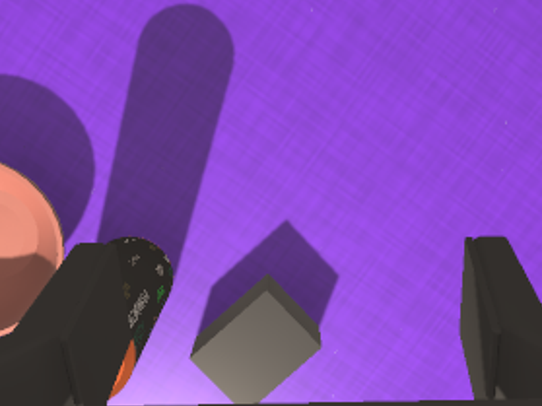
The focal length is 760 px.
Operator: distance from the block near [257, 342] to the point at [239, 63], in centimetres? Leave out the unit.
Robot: 17.2
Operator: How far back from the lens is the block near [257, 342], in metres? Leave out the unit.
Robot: 0.470
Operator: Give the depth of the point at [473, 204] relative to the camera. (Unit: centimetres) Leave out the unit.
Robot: 48.7
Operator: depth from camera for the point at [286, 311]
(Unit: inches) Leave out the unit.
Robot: 18.3
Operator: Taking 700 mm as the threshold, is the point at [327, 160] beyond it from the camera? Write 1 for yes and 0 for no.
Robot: 0
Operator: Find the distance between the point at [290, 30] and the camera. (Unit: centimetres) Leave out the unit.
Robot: 46.8
